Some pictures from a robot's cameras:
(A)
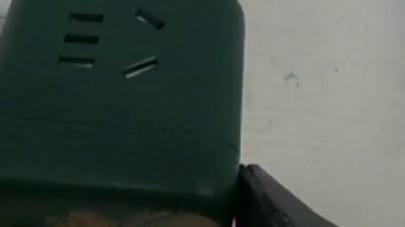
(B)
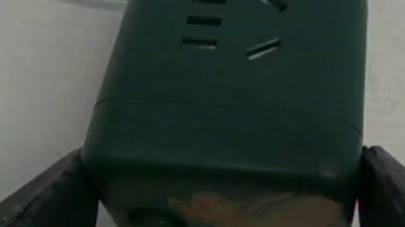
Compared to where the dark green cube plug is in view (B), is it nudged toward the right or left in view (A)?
left

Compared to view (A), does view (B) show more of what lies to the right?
no

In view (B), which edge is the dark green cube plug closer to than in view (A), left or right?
right

